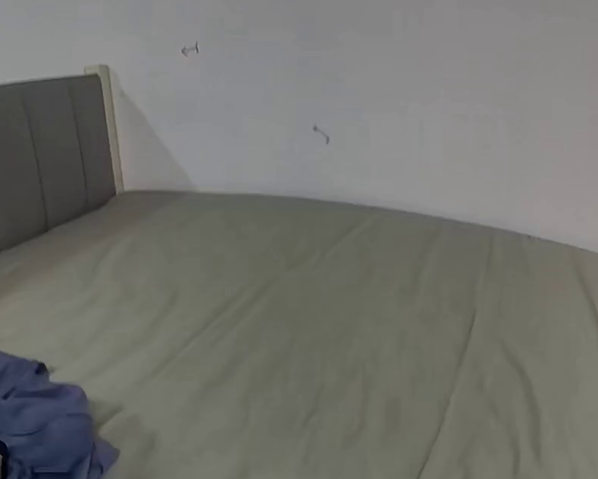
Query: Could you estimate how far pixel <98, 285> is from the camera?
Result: About 58.8 centimetres.
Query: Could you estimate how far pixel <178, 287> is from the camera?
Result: About 59.5 centimetres.
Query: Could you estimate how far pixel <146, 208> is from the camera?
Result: About 99.7 centimetres.
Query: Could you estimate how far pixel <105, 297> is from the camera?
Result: About 55.1 centimetres.
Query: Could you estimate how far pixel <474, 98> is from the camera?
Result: About 97.1 centimetres.
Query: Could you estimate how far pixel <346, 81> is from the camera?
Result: About 102.3 centimetres.
